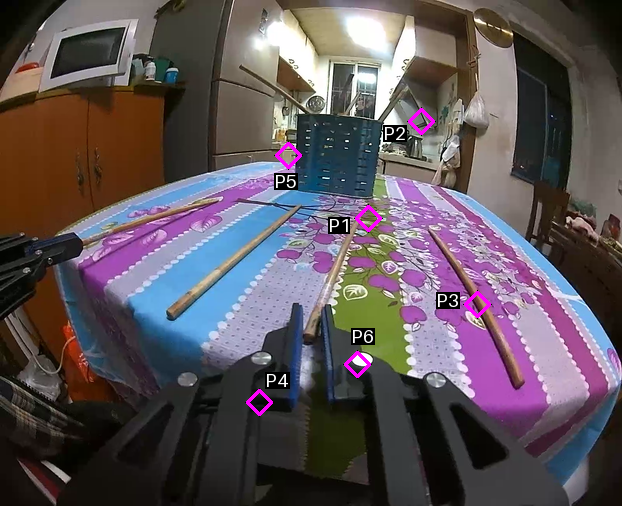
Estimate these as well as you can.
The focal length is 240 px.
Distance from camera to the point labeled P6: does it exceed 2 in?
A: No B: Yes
B: Yes
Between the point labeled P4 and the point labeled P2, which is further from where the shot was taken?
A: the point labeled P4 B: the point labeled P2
B: the point labeled P2
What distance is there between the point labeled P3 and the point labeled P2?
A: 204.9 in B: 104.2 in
B: 104.2 in
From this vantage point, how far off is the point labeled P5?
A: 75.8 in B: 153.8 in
A: 75.8 in
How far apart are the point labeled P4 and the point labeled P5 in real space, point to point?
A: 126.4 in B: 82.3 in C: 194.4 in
B: 82.3 in
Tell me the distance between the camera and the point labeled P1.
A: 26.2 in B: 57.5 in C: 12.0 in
C: 12.0 in
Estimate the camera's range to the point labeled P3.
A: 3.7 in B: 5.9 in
B: 5.9 in
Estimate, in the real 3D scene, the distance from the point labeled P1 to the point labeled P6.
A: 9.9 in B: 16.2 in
A: 9.9 in
